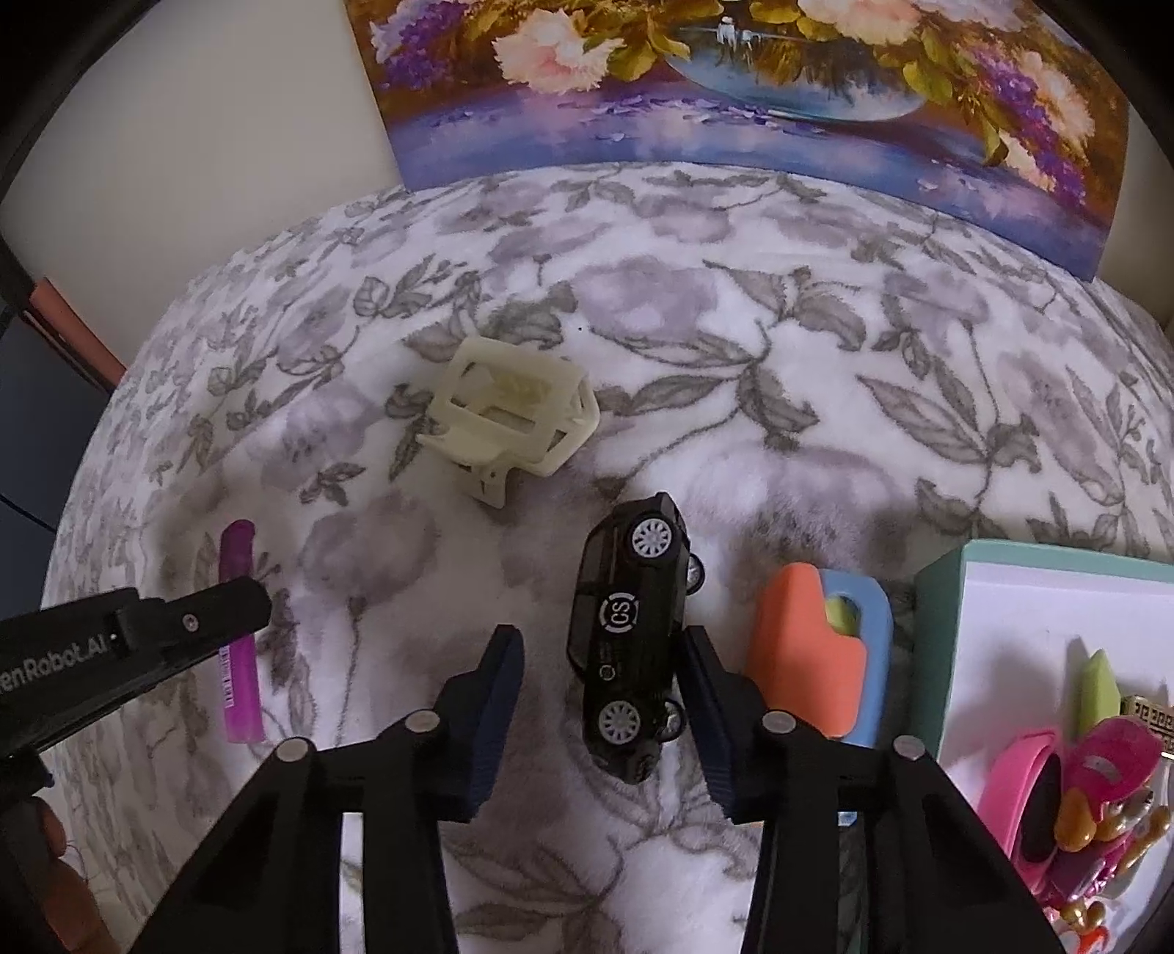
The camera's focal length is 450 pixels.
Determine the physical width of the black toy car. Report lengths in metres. roughly 0.026 meters
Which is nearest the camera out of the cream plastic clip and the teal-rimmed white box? the teal-rimmed white box
